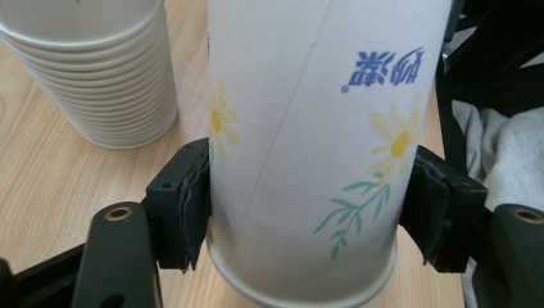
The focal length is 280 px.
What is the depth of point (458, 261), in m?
0.073
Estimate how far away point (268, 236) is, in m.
0.072
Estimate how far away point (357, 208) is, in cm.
6.8
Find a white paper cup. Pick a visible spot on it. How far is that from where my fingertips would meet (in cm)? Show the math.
Where the fingertips would meet: at (296, 159), depth ≈ 11.2 cm
White paper cup: at (323, 63), depth ≈ 5.4 cm
Forward = object depth - fingertip depth = 5.4 - 11.2 = -5.8 cm
Right of the fingertips ≈ 0.0 cm
Down from the fingertips ≈ -1.9 cm
Total distance = √(forward² + right² + down²) = √((-5.8)² + 0.0² + (-1.9)²) = 6.1 cm
